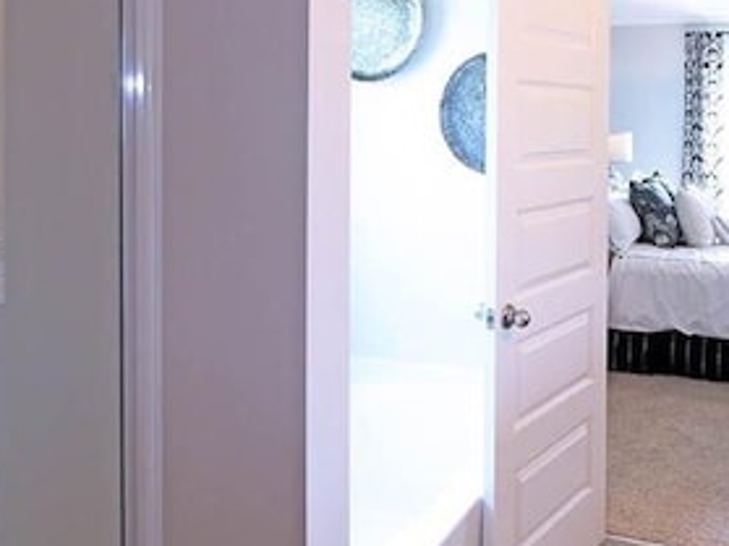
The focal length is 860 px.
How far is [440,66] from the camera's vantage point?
305 centimetres

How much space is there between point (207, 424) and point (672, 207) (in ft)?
14.4

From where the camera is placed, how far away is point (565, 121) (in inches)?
101

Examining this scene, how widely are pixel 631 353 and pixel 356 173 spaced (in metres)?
2.36

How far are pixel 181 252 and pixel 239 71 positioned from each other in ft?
1.12

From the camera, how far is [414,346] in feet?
10.5

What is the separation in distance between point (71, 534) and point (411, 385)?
1506mm

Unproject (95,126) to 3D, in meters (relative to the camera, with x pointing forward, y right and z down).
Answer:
(1.71, -0.49, -0.28)

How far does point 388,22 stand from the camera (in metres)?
3.09

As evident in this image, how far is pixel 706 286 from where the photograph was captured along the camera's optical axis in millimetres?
4530

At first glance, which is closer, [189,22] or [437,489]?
[189,22]

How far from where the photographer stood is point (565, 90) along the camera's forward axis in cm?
256

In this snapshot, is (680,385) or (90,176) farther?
(680,385)

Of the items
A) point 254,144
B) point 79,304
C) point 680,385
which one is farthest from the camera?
point 680,385

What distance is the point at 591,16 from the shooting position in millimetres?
2651

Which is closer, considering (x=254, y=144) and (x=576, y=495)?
(x=254, y=144)

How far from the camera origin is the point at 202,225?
5.26 ft

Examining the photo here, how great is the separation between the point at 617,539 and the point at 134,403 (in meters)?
1.94

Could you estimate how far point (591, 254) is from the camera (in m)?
2.77

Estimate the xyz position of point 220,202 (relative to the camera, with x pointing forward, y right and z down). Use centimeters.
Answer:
(158, -24, -13)

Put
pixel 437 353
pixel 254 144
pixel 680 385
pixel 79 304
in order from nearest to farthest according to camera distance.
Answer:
pixel 254 144
pixel 79 304
pixel 437 353
pixel 680 385

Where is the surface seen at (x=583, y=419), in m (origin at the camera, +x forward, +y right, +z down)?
(2.78, 0.72, 0.48)

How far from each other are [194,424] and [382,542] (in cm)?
132
